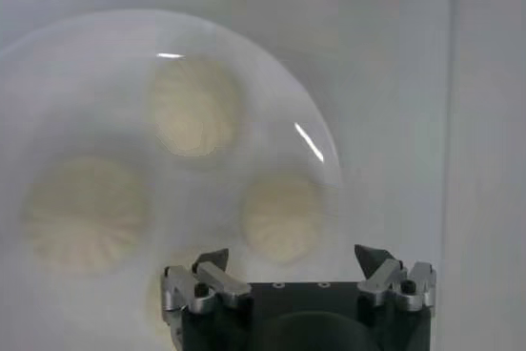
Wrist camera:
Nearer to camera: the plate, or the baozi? The plate
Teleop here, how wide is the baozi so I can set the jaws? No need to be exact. 0.08 m
